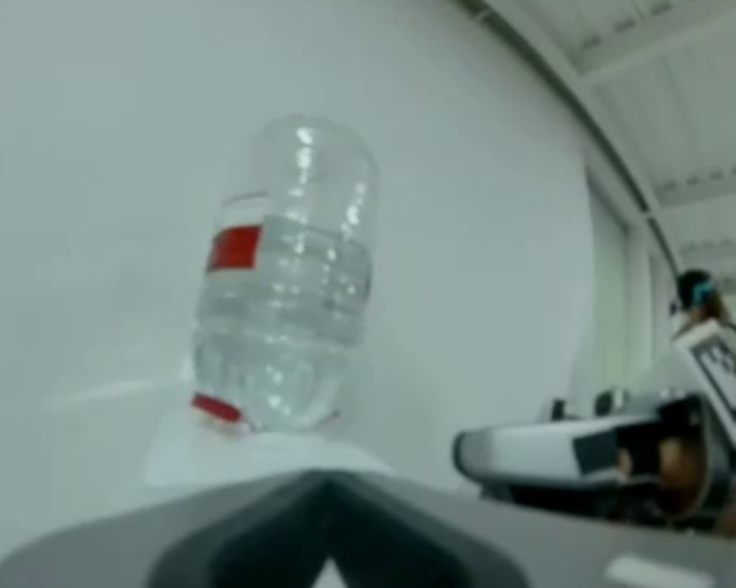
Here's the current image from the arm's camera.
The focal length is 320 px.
Measure the straight-line distance from pixel (41, 329) to the bottle at pixel (287, 275).
[1] 1684 mm [2] 910 mm [3] 491 mm
3
Which is further off, pixel (513, 171) or the bottle at pixel (287, 275)?
[1] pixel (513, 171) [2] the bottle at pixel (287, 275)
1
Depth reading at pixel (260, 224)?
[1] 254 mm [2] 377 mm [3] 560 mm
2
Along the viewing direction, how far away is pixel (121, 365)?
[1] 468 mm [2] 918 mm
1
